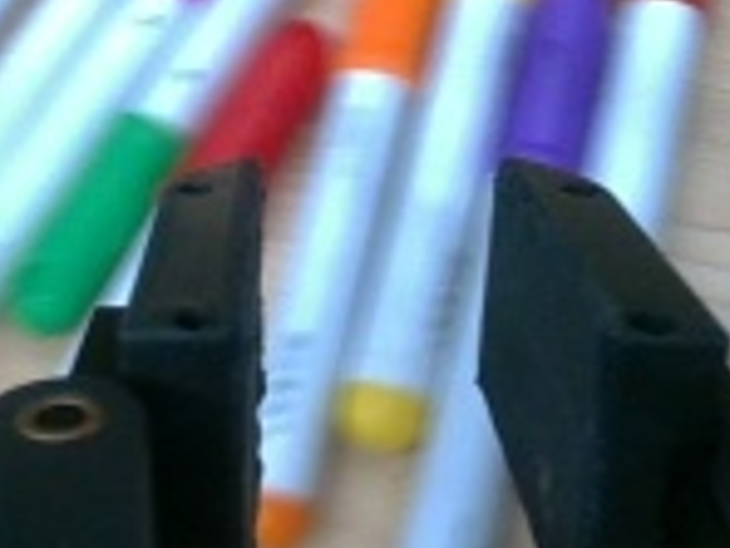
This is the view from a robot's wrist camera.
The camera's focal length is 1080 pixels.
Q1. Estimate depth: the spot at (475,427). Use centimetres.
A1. Roughly 18.1 cm.

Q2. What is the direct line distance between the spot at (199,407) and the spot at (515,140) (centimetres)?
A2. Roughly 12.8 cm.

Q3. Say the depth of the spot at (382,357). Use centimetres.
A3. Roughly 18.5 cm.

